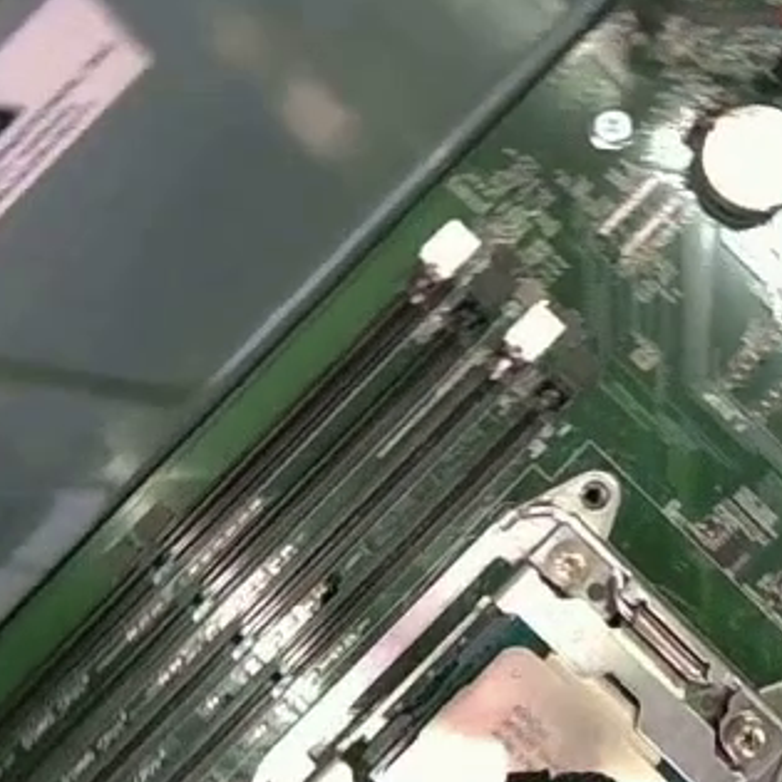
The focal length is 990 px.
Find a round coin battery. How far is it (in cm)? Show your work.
Position in the image: (758, 152)
Opposite edges: (752, 105), (752, 229)
Size in pixels = 229 - 105 = 124 px
Physical size ≈ 2.3 cm
Distance = focal length · physical size / size in pixels = 990 · 2.3 / 124 = 18.4 cm
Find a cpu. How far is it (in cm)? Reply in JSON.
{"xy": [490, 733], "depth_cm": 17.9}
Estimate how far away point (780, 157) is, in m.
0.183
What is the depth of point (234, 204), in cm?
12.6
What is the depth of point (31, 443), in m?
0.134
